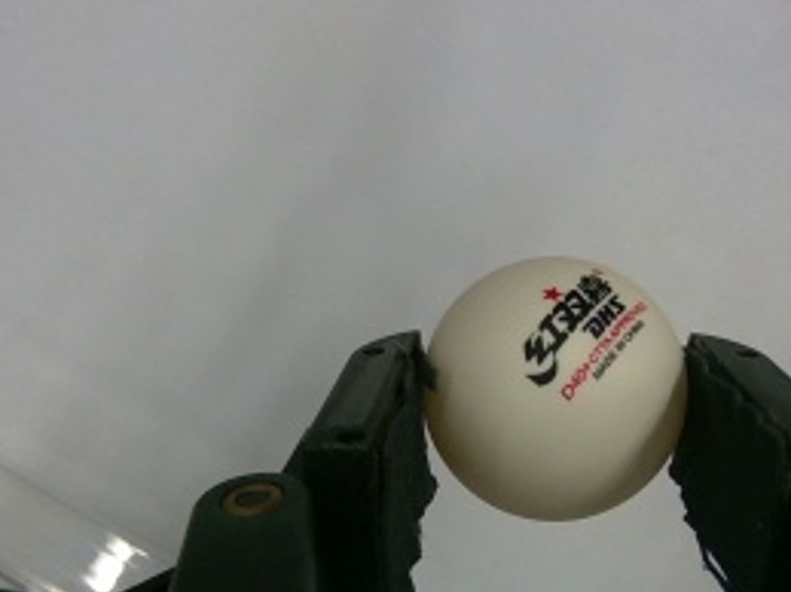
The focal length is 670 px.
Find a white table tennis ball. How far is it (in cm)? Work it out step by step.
Pixel: (554, 392)
Opposite edges: (435, 389), (685, 389)
Size in the image = 685 - 435 = 250 px
Physical size ≈ 3.6 cm
Distance from the camera = focal length * physical size / size in the image = 670 * 3.6 / 250 = 9.6 cm
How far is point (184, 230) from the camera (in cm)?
26.1
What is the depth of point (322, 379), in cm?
25.7
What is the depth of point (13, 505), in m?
0.246
